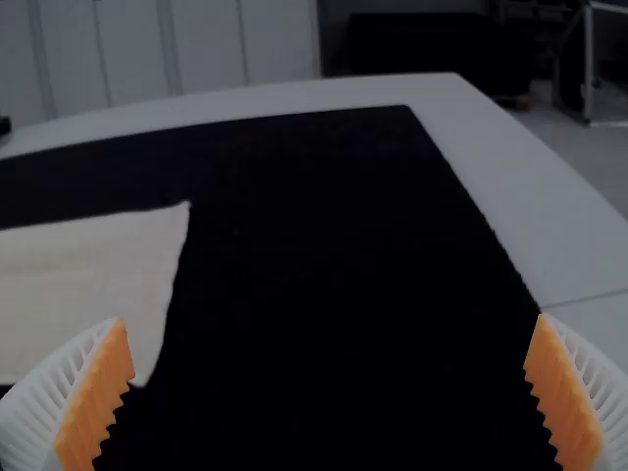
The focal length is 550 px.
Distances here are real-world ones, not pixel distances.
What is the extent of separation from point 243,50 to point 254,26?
0.174m

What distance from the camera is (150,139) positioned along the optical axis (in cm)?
80.6

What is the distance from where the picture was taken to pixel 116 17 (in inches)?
121.27

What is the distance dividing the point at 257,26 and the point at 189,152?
2.759 m

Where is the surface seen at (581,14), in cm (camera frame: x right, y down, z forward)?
(155.7, -138.2, 258.7)

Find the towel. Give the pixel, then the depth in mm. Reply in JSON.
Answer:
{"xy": [89, 288], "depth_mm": 463}

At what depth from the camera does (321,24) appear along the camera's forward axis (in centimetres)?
362.7

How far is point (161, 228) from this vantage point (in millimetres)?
549

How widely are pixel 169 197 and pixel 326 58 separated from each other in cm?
343.2

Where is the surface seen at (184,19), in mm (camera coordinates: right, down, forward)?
(-879, -1462, 3127)

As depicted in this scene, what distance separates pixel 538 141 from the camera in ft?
2.423

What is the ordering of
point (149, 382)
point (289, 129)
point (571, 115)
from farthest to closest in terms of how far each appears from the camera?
1. point (571, 115)
2. point (289, 129)
3. point (149, 382)

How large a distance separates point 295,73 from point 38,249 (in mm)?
3029

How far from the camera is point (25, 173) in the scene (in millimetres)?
747

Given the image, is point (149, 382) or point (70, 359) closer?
point (70, 359)

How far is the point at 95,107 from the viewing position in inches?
133.72

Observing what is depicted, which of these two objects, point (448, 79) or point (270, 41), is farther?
point (270, 41)

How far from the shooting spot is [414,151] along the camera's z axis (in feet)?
2.257
